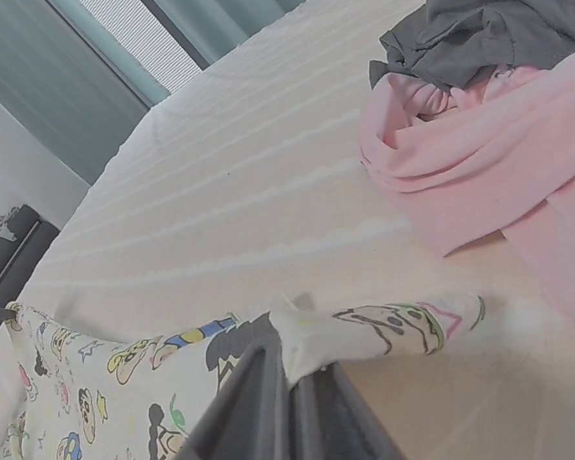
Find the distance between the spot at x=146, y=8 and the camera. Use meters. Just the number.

1.354

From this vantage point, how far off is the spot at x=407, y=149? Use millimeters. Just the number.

194

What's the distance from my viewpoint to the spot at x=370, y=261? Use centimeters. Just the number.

21.7

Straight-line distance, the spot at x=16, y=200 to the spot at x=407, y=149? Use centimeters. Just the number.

281.6

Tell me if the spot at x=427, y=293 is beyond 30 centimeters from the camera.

nope

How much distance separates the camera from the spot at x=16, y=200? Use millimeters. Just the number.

2071

